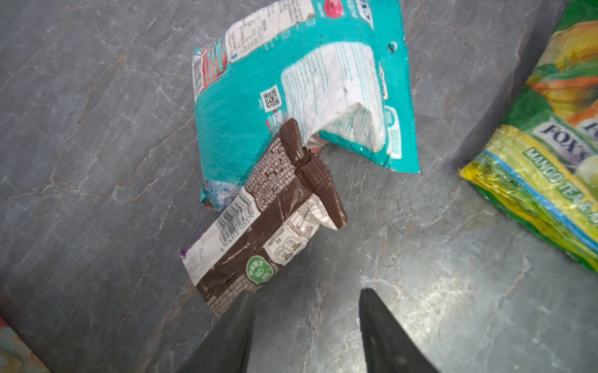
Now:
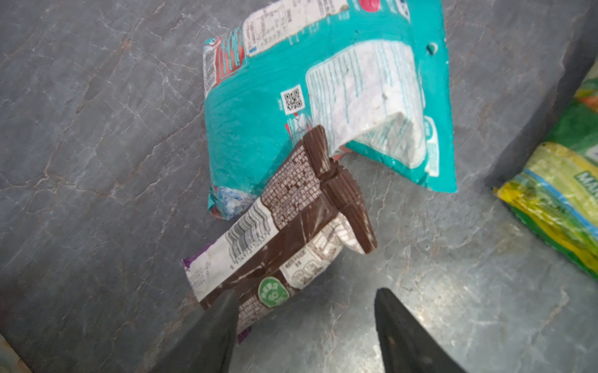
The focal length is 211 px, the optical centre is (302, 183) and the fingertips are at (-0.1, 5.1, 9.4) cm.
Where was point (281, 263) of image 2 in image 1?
[264, 241]
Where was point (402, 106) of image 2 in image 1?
[360, 97]
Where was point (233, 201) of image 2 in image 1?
[222, 193]
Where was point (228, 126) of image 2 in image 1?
[215, 125]
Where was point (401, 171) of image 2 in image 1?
[367, 156]
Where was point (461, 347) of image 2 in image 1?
[435, 316]
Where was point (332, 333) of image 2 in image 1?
[318, 310]
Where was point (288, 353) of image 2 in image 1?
[279, 331]
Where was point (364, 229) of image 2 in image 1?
[335, 207]
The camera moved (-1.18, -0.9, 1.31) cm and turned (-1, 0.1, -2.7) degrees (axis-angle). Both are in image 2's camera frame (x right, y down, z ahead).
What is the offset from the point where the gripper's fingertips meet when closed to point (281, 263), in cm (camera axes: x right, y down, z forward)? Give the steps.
In image 1: (264, 241)
Lens distortion: small
Corrected for the turn = (264, 241) rotated by (1, -0.1, 2.7) degrees = (261, 235)
Parallax in y = 235 - 263 = -28 px
Pixels from centre = 235 - 183 = 52 px
Depth = (focal length * move down - pixels from centre * move ahead) / parallax = (211 * (-0.9) - 52 * 1.31) / (-28) = (-189.9 - 68.12) / (-28) = -258.02 / (-28) = 9.2 cm
Right of the camera: about -0.9 cm
Down from the camera: about 3.3 cm
Offset = (right, down, depth) - fingertips = (-0.9, 3.3, 9.2) - (-0.1, 5.1, 9.4) = (-0.8, -1.8, -0.2) cm
Is that point where the fingertips would close? maybe
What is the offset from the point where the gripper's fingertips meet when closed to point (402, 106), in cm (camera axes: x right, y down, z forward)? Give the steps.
In image 1: (360, 97)
Lens distortion: small
Corrected for the turn = (360, 97) rotated by (1, -0.1, 2.7) degrees = (364, 96)
Parallax in x = 364 - 402 = -38 px
Pixels from centre = 364 - 302 = 62 px
Depth = (focal length * move right - pixels from centre * move ahead) / parallax = (211 * (-1.18) - 62 * 1.31) / (-38) = (-248.98 - 81.22) / (-38) = -330.2 / (-38) = 8.7 cm
Right of the camera: about 4.1 cm
Down from the camera: about -3.0 cm
Offset = (right, down, depth) - fingertips = (4.1, -3.0, 8.7) - (-0.1, 5.1, 9.4) = (4.2, -8.1, -0.7) cm
Is that point where the fingertips would close? no
